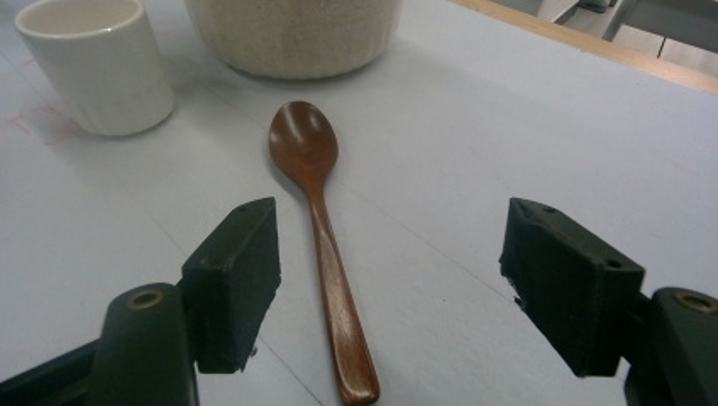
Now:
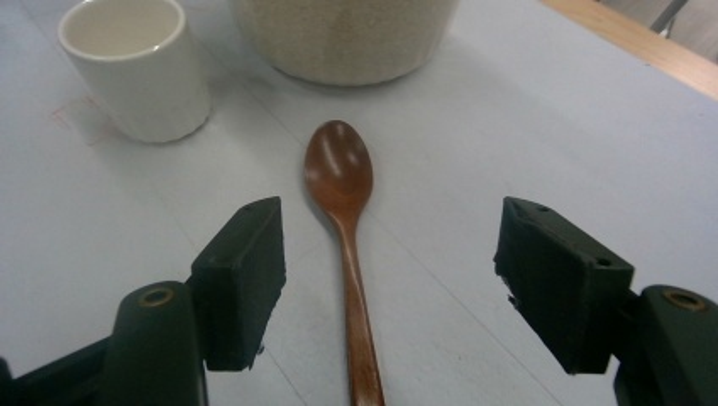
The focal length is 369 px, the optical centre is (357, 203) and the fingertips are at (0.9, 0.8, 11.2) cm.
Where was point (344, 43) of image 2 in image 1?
[298, 28]
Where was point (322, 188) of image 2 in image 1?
[287, 157]
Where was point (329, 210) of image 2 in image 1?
[295, 177]
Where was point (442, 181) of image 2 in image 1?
[408, 150]
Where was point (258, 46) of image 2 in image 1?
[218, 46]
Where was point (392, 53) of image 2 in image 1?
[345, 38]
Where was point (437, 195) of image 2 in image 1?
[404, 161]
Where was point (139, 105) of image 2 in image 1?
[98, 91]
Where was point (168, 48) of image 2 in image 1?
[123, 31]
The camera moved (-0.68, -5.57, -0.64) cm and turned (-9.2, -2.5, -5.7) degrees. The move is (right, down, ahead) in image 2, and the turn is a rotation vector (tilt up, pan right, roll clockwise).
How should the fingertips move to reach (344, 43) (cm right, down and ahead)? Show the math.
Match in image 1: (298, 28)
Lens distortion: small
Corrected for the turn = (298, 28) rotated by (9.2, 2.5, 5.7) degrees = (332, -55)
Disparity in y = -55 − 43 = -98 px
Pixels from centre = -55 − 203 = -258 px
Depth = (focal length × move down − pixels from centre × move ahead) / disparity = (369 × (-5.57) − (-258) × (-0.64)) / (-98) = (-2055.33 − 165.12) / (-98) = -2220.45 / (-98) = 22.7 cm
Right of the camera ≈ -0.8 cm
Down from the camera ≈ -10.0 cm
Offset = (right, down, depth) − fingertips = (-0.8, -10.0, 22.7) − (0.9, 0.8, 11.2) = (-1.7, -10.8, 11.5) cm
Is that point where the fingertips would close? no
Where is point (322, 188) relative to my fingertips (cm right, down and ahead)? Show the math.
Match in image 1: (287, 157)
Lens distortion: small
Corrected for the turn = (287, 157) rotated by (9.2, 2.5, 5.7) degrees = (309, 89)
Disparity in y = 89 − 188 = -99 px
Pixels from centre = 89 − 203 = -114 px
Depth = (focal length × move down − pixels from centre × move ahead) / disparity = (369 × (-5.57) − (-114) × (-0.64)) / (-99) = (-2055.33 − 72.96) / (-99) = -2128.29 / (-99) = 21.5 cm
Right of the camera = (x − centre x) × depth / focal length = (322 − 357) × 21.5 / 369 = -2.0 cm
Down from the camera = (y − centre y) × depth / focal length = (188 − 203) × 21.5 / 369 = -0.9 cm
Offset = (right, down, depth) − fingertips = (-2.0, -0.9, 21.5) − (0.9, 0.8, 11.2) = (-2.9, -1.7, 10.3) cm
Is that point where the fingertips would close? no
